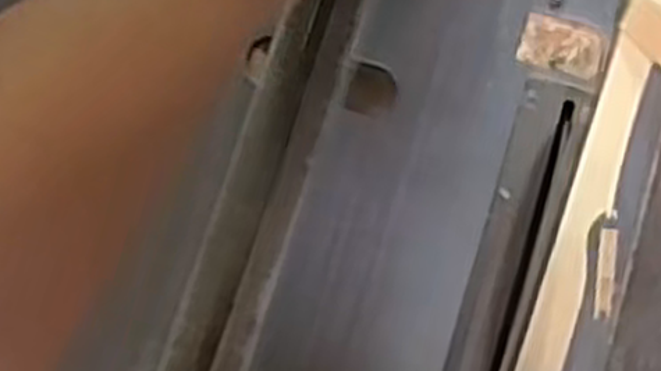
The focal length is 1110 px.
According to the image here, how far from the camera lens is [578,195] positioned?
1.763 ft

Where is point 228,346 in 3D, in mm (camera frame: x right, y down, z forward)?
(-45, 72, 508)

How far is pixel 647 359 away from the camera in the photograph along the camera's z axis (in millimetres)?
531

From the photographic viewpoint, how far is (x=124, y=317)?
549mm

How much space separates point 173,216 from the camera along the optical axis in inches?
21.61

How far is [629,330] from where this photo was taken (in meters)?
0.533

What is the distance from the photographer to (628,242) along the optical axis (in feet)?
1.765

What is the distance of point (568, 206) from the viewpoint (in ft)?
1.765

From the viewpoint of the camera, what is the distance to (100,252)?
0.326 meters

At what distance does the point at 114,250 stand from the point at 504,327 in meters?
0.253

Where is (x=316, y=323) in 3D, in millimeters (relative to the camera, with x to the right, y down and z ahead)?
(-6, 66, 541)

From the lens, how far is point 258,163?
521 millimetres

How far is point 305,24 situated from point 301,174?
0.240ft

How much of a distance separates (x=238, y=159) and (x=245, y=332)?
0.262ft

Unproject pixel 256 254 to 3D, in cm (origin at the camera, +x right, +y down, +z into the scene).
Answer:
(-3.3, 3.2, 51.4)

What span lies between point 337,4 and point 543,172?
13.2cm
